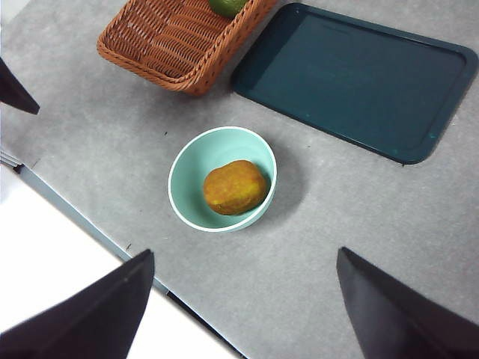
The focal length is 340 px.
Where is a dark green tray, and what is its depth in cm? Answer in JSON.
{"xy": [382, 87], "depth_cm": 40.1}
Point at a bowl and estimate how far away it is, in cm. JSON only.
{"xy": [218, 146], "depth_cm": 39.5}
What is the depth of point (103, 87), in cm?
53.5
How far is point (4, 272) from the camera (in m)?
0.447
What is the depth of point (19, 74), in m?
0.604
